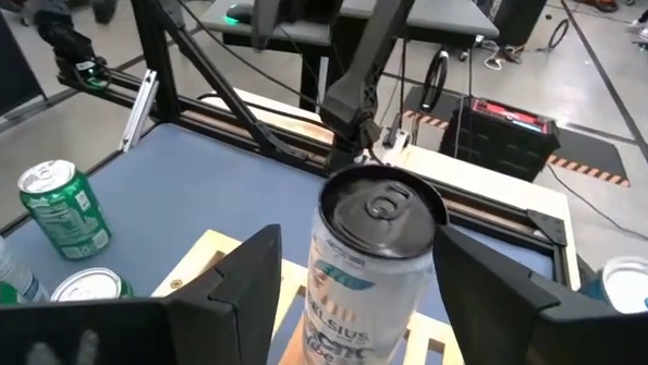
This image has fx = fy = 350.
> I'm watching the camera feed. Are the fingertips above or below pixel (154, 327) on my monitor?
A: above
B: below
A
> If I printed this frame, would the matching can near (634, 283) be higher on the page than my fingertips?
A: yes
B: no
B
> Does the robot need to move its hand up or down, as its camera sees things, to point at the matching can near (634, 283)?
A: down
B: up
A
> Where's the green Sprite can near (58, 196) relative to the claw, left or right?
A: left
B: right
A
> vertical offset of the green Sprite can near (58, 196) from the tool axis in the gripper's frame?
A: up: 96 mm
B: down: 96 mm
B
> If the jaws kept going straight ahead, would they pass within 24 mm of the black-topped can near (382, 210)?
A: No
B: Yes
B
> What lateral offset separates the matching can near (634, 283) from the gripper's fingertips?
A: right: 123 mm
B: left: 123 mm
A
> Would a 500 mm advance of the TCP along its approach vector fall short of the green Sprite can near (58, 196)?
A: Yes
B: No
B
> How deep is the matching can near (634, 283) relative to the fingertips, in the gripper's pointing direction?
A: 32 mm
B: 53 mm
A
